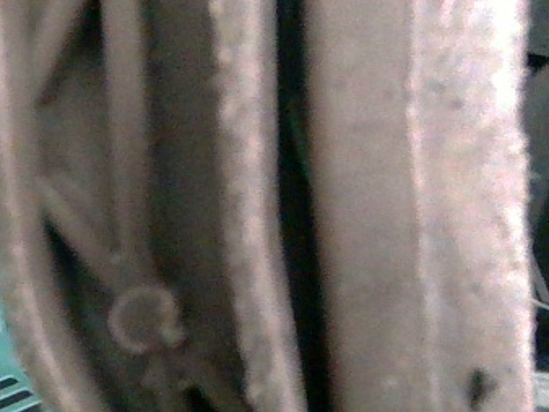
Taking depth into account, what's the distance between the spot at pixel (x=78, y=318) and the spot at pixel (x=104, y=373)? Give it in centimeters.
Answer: 0.8 cm
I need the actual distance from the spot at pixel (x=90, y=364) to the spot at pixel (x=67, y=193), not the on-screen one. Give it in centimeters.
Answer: 2.2 cm
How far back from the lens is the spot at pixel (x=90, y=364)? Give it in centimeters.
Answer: 8.0 cm
